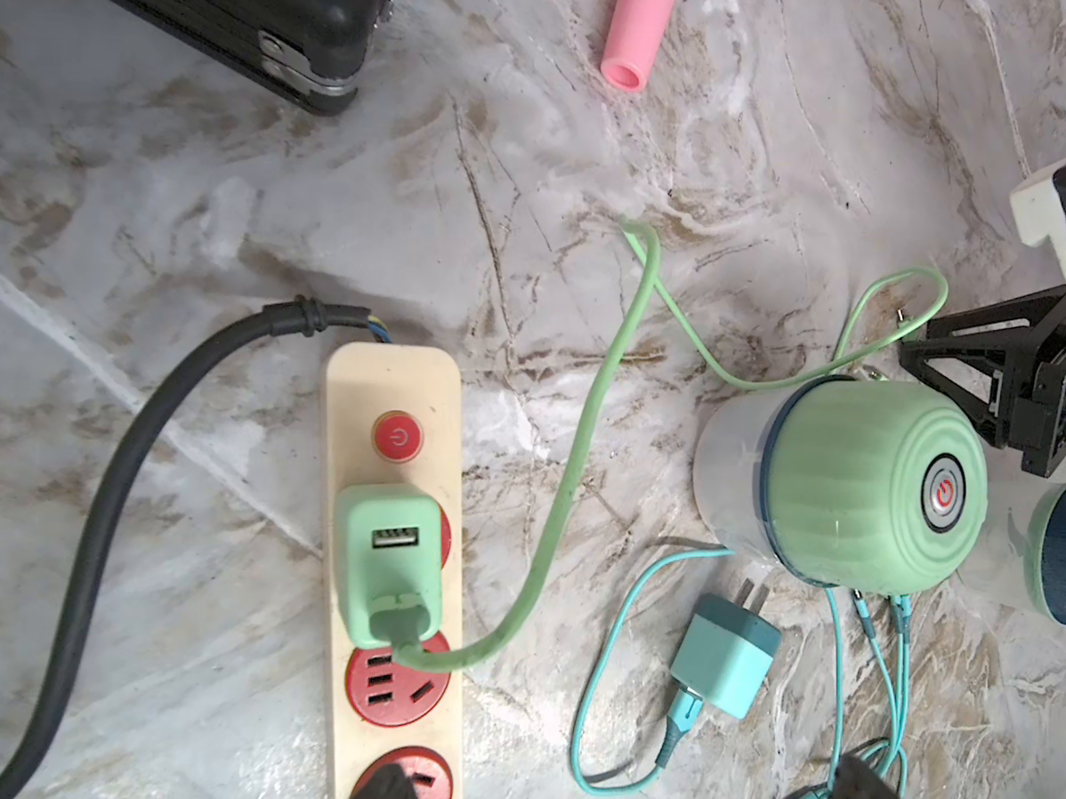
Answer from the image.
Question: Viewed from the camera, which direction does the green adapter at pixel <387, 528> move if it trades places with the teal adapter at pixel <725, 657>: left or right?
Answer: Right

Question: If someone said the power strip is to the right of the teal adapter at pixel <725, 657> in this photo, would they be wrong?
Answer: Yes

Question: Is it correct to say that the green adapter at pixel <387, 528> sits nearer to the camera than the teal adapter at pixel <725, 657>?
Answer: Yes

